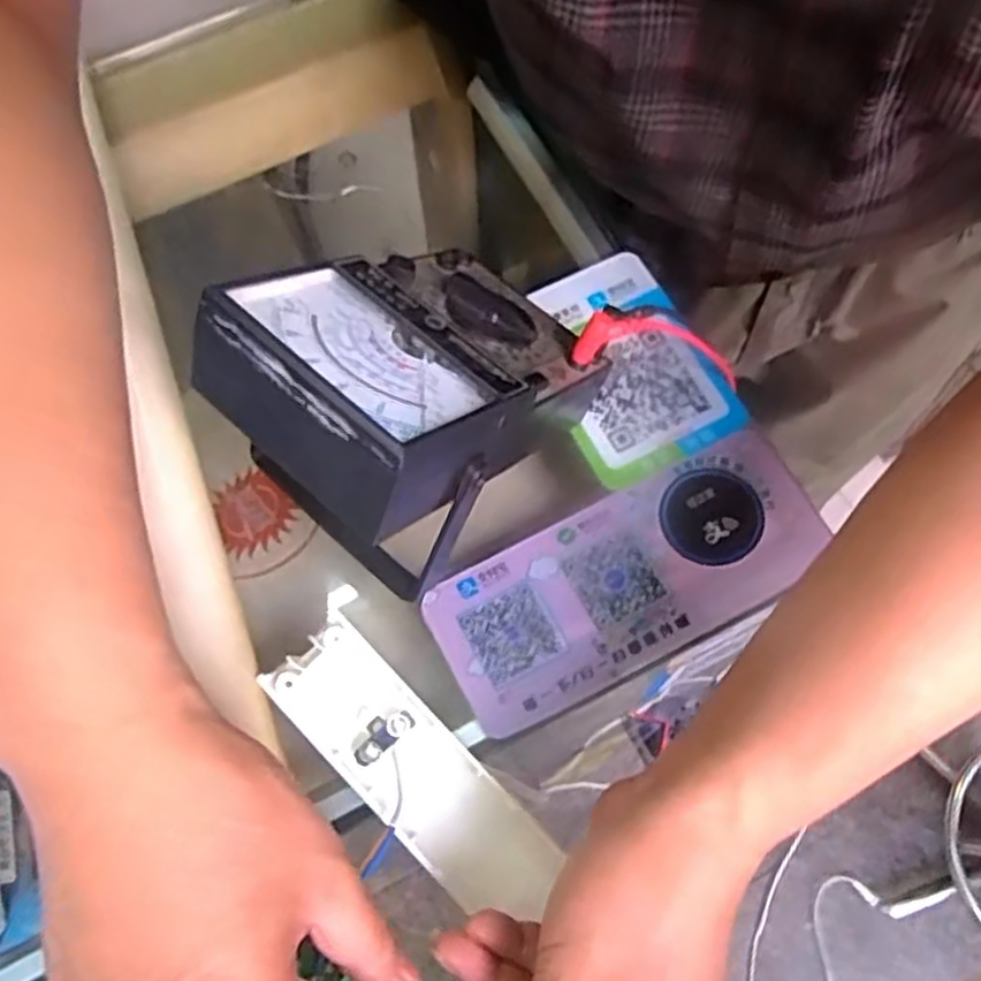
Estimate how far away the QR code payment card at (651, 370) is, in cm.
44.9
